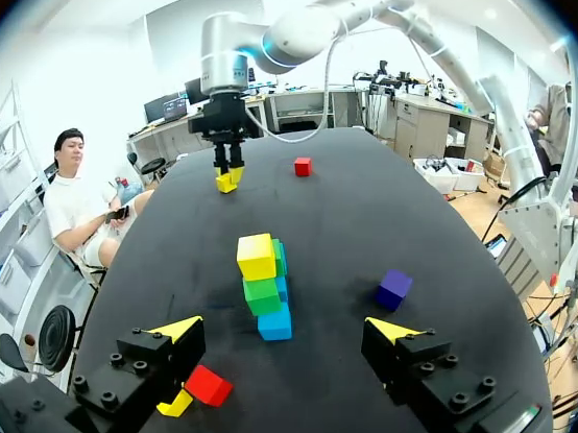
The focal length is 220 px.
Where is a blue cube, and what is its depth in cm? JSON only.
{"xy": [273, 325], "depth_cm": 20.2}
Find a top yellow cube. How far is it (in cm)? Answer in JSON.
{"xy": [255, 248], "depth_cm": 19.6}
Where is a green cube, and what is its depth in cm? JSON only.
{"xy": [262, 295], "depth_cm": 19.4}
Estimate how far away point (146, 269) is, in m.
0.320
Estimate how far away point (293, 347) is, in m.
0.211
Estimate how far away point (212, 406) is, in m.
0.167
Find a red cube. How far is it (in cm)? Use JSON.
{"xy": [206, 386], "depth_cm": 16.1}
